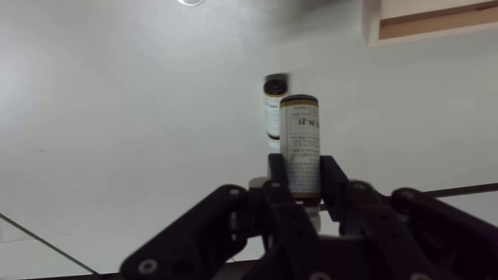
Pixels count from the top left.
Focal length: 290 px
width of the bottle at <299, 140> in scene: 2.3 cm.
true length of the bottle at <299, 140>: 6.1 cm.
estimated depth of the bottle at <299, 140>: 16.2 cm.
